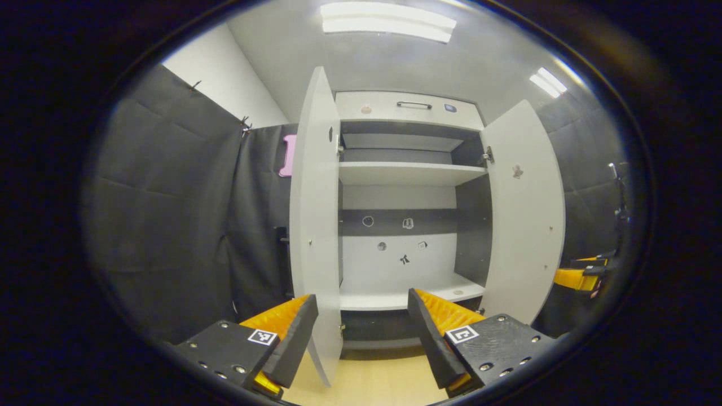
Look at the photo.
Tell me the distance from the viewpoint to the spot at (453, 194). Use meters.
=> 0.755 m
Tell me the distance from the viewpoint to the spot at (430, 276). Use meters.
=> 0.711 m
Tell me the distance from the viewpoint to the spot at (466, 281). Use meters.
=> 0.578 m
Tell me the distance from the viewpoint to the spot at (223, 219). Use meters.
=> 0.797 m
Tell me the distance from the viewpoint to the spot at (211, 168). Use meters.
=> 0.835 m
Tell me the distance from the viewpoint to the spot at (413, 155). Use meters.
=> 0.762 m
